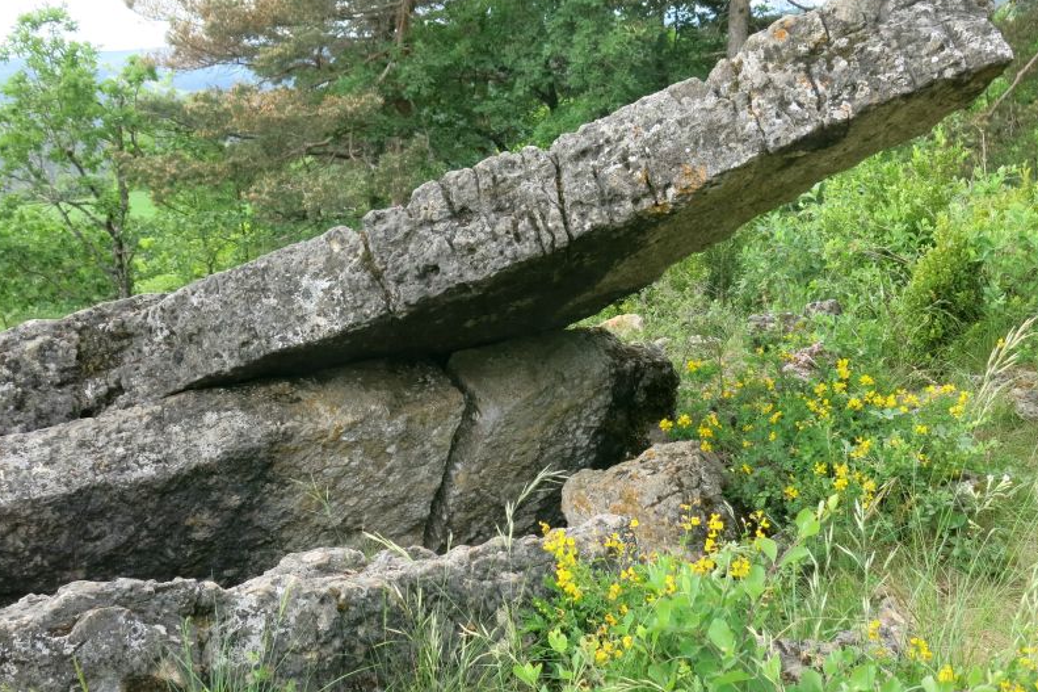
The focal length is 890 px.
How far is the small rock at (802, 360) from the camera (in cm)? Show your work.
Edges: (818, 340), (804, 380)
Actual span ~ 28.2 cm
Span in the image = sqrt((818 - 804)**2 + (380 - 340)**2) = 42 px
Depth = focal length * actual span / span in the image = 890 * 28.2 / 42 = 597.6 cm
